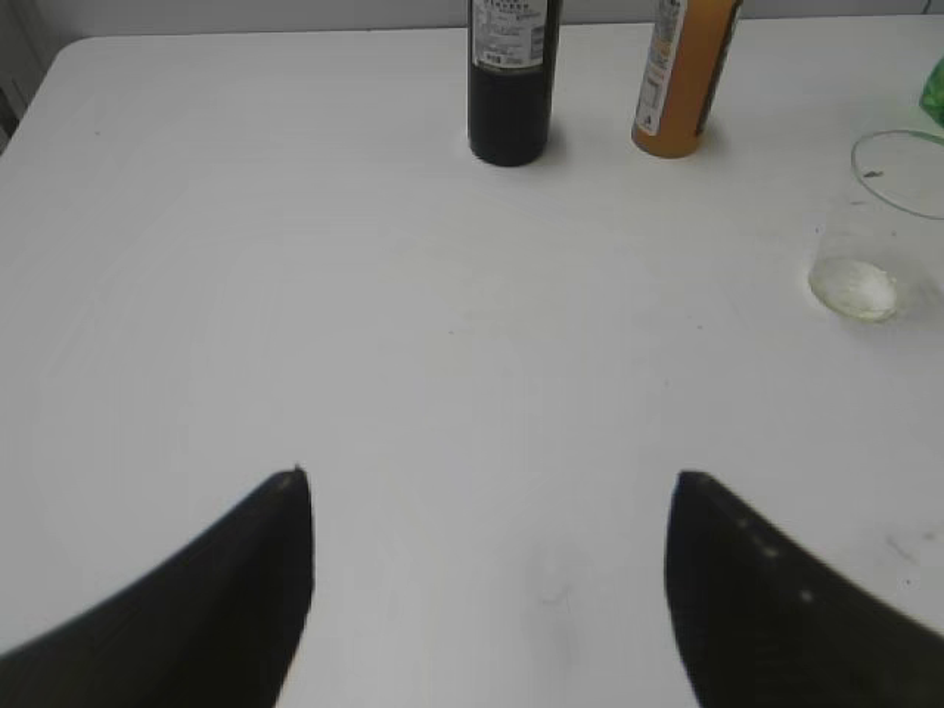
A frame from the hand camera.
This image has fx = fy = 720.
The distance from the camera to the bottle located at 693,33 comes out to forty-five centimetres.
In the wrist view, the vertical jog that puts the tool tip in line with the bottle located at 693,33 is nine centimetres up.
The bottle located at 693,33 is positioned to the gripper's right.
